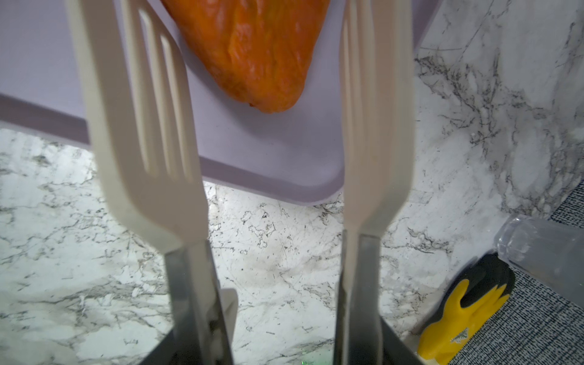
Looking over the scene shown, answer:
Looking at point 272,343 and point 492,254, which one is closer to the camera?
point 272,343

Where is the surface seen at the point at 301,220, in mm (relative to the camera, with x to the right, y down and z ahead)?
(14, 34, 173)

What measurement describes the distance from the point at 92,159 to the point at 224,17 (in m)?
0.104

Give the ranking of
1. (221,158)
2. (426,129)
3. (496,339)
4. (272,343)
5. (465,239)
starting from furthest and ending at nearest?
(496,339)
(465,239)
(272,343)
(426,129)
(221,158)

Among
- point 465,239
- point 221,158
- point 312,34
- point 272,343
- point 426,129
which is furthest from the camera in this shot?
point 465,239

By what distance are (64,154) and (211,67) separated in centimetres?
9.4

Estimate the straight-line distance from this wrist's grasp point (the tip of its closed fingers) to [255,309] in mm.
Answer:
125

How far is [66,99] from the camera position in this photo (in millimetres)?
100

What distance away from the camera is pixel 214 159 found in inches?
5.10

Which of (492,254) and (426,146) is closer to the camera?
(426,146)

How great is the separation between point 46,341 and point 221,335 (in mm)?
186

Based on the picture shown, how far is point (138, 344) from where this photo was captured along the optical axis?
17.2cm

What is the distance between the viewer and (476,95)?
0.176 m

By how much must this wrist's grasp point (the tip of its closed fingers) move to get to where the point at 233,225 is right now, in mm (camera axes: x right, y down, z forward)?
(-40, -16, 60)

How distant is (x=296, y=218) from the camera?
0.170 m

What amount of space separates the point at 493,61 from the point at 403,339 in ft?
1.159

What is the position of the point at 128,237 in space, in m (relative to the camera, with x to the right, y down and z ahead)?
(-0.104, 0.037, 0.136)

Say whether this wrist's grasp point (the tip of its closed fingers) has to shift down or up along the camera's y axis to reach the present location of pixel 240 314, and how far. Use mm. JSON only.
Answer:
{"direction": "down", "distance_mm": 70}

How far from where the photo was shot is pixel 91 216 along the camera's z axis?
12.5 cm

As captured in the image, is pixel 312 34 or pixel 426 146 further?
pixel 426 146

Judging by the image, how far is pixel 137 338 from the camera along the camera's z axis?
0.168 meters

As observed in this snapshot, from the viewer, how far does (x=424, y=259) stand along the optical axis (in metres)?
0.249

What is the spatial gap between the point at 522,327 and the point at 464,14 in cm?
47.2

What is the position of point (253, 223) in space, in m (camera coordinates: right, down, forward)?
(-0.025, 0.034, 0.160)

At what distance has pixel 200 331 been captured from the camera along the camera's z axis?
0.054 metres

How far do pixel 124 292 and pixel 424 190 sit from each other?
0.886 feet

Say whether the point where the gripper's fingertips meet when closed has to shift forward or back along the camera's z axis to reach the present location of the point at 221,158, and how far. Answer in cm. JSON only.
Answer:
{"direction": "forward", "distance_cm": 3.5}
